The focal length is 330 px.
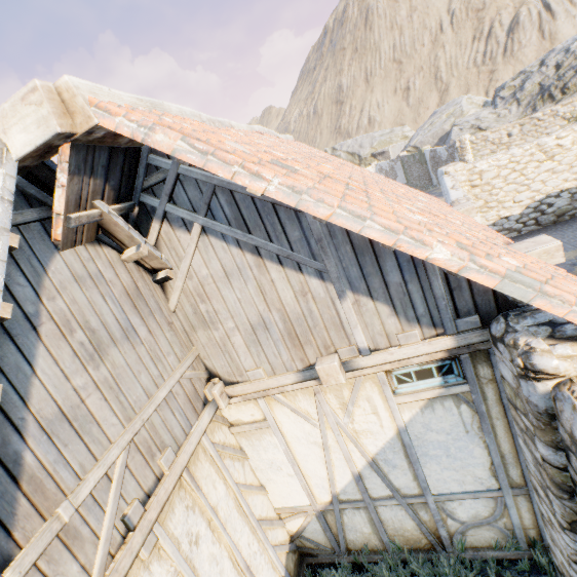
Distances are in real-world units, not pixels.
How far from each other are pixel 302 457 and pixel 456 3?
80.5 metres

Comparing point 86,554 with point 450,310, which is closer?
point 86,554

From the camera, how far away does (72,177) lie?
2.29 m

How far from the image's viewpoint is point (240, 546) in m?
3.72

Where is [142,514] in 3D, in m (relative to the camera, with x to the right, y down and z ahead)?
(-1.10, 1.69, 2.47)

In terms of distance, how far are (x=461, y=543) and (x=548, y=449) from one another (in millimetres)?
2390

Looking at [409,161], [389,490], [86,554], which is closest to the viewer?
[86,554]

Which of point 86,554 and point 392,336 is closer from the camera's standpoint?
point 86,554

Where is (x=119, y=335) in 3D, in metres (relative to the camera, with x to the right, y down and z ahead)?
(-1.46, 0.40, 2.80)

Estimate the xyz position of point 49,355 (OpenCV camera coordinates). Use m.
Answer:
(-1.64, 0.46, 2.21)

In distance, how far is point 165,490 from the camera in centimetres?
273

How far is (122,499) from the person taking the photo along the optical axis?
2.41m

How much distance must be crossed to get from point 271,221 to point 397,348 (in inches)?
66.3

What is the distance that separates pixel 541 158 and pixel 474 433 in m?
11.6

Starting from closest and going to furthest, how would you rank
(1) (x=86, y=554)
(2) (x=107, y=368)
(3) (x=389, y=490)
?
(1) (x=86, y=554)
(2) (x=107, y=368)
(3) (x=389, y=490)

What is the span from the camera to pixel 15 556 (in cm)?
176

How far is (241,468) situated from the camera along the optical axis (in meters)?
4.16

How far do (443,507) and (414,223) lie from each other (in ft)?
11.6

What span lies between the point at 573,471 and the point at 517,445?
3.60 feet

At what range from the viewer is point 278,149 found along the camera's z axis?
4.09m

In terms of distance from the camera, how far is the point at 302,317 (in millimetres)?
3266

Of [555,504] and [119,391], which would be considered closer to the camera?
[119,391]

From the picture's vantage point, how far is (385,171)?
36545 millimetres
